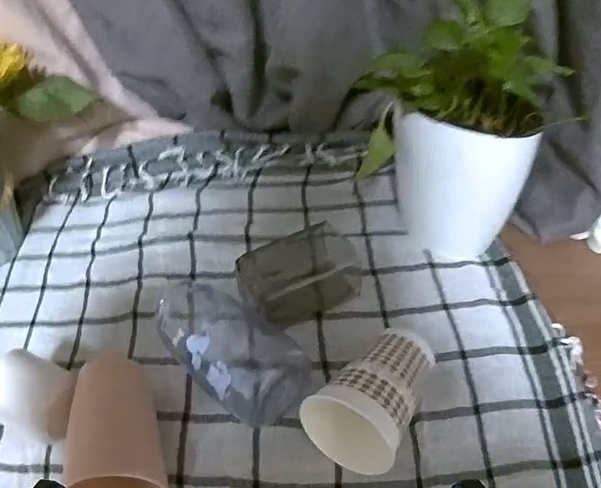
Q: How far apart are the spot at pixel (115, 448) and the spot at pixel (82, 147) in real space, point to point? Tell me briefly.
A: 17.8 inches
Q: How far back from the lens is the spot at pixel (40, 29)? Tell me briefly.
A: Roughly 16.9 inches.
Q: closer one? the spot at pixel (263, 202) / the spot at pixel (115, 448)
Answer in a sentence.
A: The spot at pixel (115, 448) is closer to the camera.
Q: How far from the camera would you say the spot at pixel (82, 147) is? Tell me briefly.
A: Roughly 22.0 inches.
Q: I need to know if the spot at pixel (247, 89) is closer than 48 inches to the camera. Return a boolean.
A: true
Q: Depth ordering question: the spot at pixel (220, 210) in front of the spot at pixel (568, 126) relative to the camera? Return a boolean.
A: false
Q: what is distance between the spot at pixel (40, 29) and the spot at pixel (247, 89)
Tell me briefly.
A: 10.3 inches or so.
